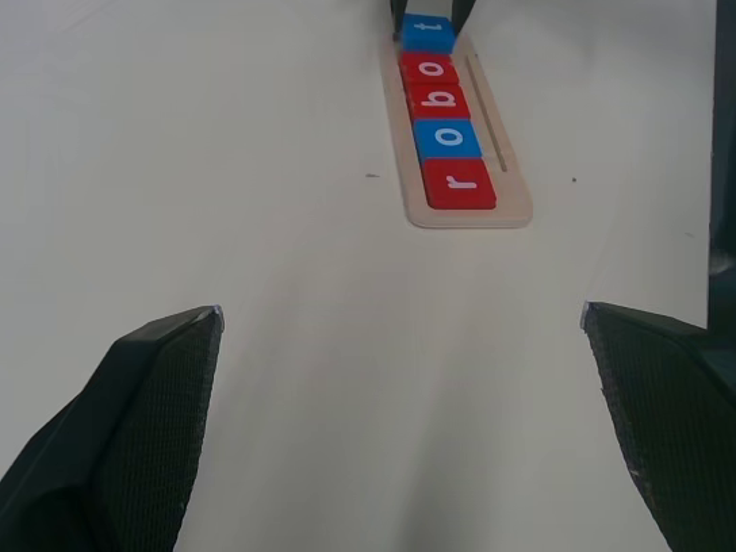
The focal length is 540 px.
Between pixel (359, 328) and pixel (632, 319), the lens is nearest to pixel (632, 319).
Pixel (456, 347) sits 0.217 meters from the camera.
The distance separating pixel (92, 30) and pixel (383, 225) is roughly 0.265 meters.
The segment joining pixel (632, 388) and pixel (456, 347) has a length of 0.131 meters.
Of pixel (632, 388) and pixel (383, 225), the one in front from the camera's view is pixel (632, 388).
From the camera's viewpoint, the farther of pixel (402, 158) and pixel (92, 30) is pixel (92, 30).
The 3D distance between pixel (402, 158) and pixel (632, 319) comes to 0.207 meters.
